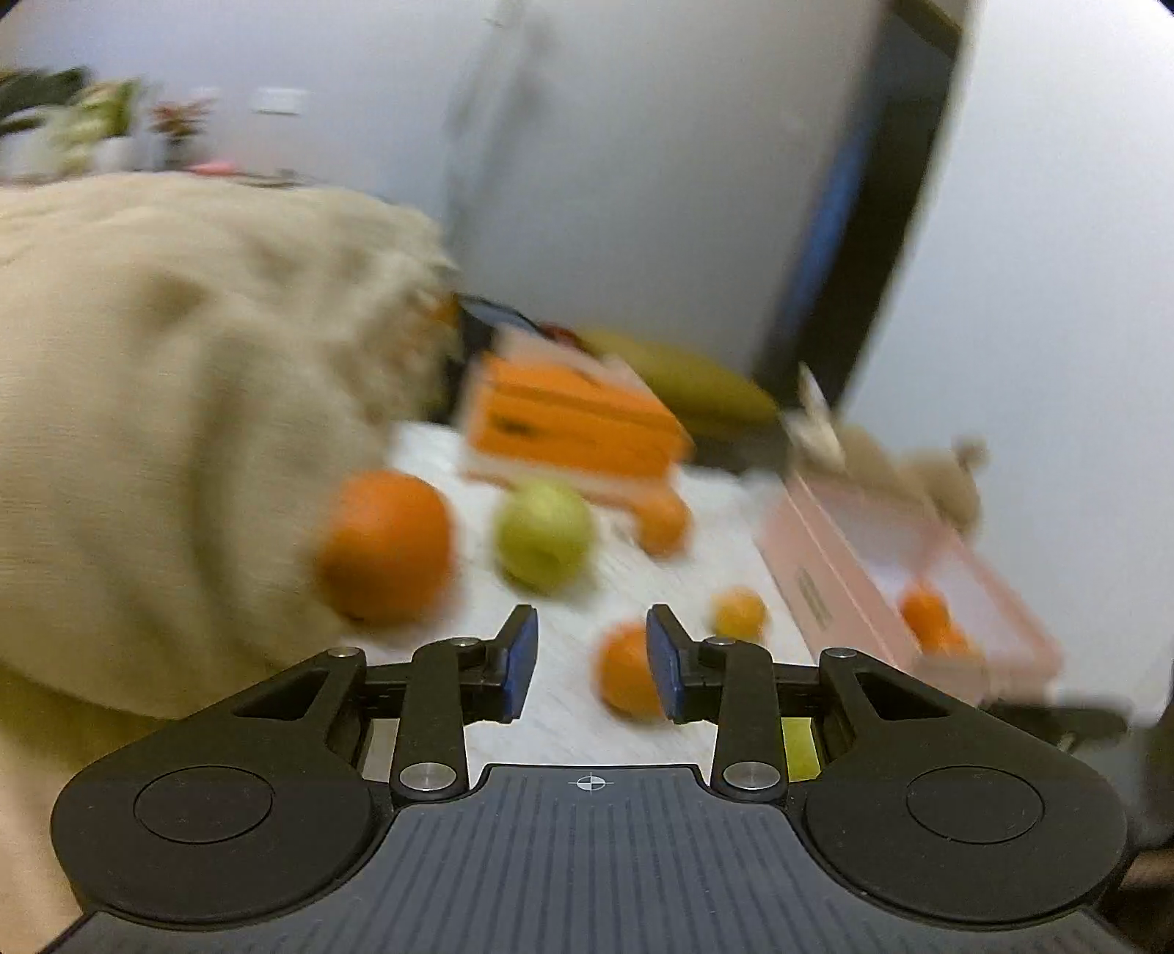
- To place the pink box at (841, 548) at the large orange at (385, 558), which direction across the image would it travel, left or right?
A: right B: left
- B: left
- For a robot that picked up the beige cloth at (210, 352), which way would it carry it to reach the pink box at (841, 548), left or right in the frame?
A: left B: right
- B: right
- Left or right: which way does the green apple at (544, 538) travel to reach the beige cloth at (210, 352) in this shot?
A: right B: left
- B: left
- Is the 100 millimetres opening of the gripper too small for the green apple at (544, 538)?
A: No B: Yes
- A: No
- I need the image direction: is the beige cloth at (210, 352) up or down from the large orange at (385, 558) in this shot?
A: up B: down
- A: up
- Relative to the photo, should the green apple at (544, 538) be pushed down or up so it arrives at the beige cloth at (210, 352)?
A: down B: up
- B: up
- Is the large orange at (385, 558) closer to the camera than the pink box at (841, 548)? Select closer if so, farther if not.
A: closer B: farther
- A: closer
